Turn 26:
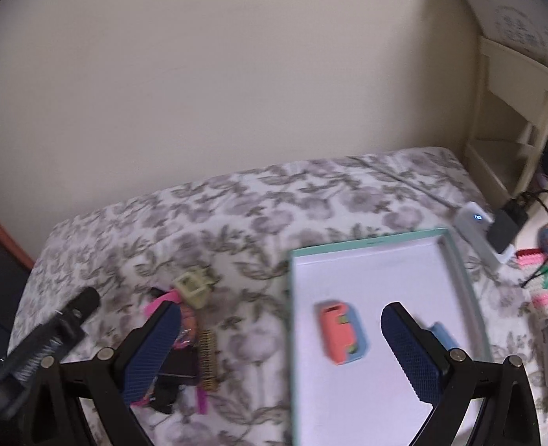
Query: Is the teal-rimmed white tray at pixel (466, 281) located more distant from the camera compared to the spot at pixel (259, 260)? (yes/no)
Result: No.
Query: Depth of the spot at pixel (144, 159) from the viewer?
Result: 49.9 cm.
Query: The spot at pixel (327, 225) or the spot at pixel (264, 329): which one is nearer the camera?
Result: The spot at pixel (264, 329).
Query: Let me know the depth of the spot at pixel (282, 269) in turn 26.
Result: 32.9 cm.
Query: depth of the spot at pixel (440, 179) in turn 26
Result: 37.0 cm.
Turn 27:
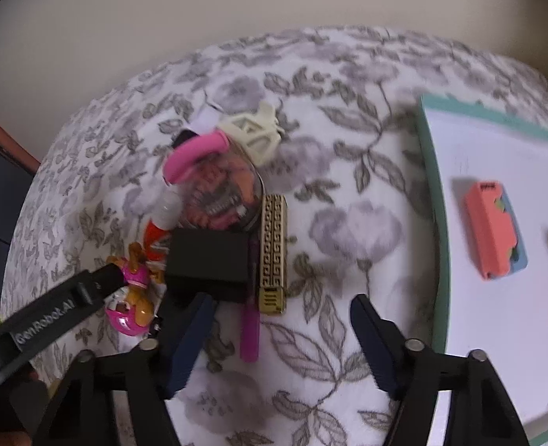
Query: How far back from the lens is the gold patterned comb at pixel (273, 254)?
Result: 15.0 cm.
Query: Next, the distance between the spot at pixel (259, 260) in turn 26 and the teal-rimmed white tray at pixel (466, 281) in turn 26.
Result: 29.0 cm.
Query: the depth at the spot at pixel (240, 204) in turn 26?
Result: 43.5 cm.
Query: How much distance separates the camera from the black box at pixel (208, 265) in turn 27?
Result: 13.4 cm.
